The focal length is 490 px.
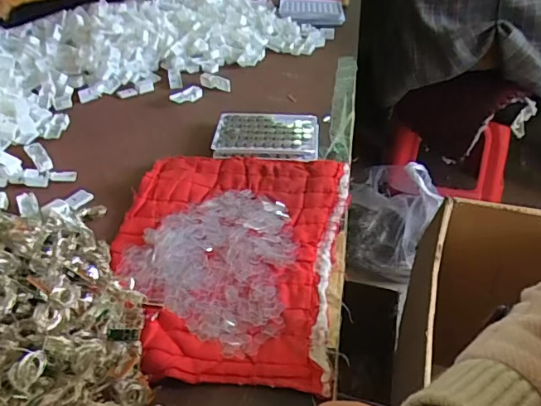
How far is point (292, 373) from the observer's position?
0.365 meters

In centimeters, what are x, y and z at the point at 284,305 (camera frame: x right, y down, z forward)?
(1.2, 8.8, 41.9)

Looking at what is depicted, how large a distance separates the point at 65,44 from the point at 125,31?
0.328 ft

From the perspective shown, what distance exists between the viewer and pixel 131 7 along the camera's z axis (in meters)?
0.867

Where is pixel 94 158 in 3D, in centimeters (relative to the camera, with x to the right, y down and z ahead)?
(-22.4, -5.6, 62.1)

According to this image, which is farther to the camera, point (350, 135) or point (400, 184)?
point (400, 184)

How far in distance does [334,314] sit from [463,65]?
0.999m

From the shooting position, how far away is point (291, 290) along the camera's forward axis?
1.418 feet

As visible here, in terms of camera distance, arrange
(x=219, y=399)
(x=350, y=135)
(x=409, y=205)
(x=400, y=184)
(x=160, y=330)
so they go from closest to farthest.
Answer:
(x=219, y=399), (x=160, y=330), (x=350, y=135), (x=409, y=205), (x=400, y=184)

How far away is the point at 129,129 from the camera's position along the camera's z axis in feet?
2.287

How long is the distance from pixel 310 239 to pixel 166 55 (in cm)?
52.1

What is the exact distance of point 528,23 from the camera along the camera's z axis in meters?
1.163

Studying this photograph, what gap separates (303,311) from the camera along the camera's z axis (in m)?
0.413

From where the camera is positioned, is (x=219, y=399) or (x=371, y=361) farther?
(x=371, y=361)

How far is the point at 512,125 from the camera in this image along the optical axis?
49.43 inches

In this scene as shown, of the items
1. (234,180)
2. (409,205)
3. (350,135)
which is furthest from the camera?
(409,205)

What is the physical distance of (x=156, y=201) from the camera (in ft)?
1.744

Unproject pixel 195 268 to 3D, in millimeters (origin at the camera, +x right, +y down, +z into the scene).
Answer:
(-70, 61, 450)

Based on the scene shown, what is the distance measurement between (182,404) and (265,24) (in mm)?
795

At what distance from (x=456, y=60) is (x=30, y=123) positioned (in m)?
0.961

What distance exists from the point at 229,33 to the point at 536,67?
30.96 inches

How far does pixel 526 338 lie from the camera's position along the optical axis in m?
0.301

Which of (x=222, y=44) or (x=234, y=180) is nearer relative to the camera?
(x=234, y=180)
